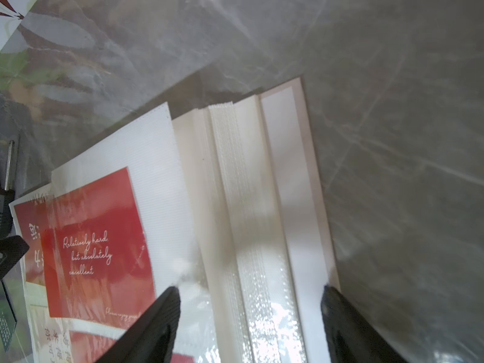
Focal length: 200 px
Side offset from my fingertips to the inserted red card at x=98, y=270? In cm, please. Answer in JSON. Positive means right.
Answer: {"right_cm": -11.3}
Suppose you drive the end effector forward by 2.3 cm. Would you still come up short of the inserted red card at x=98, y=270? Answer in JSON.
Answer: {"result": true}
